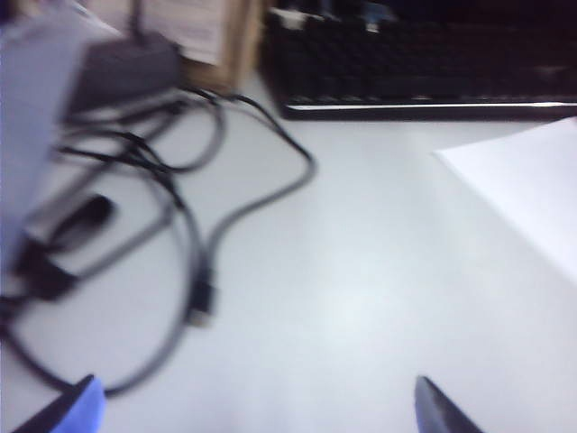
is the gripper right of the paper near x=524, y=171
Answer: No.
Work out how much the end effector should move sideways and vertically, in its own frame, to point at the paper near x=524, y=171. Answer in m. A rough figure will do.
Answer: Right 0.21 m / down 0.06 m.
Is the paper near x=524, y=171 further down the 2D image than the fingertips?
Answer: No.
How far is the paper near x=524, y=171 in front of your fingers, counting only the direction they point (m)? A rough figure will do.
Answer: 0.28 m.
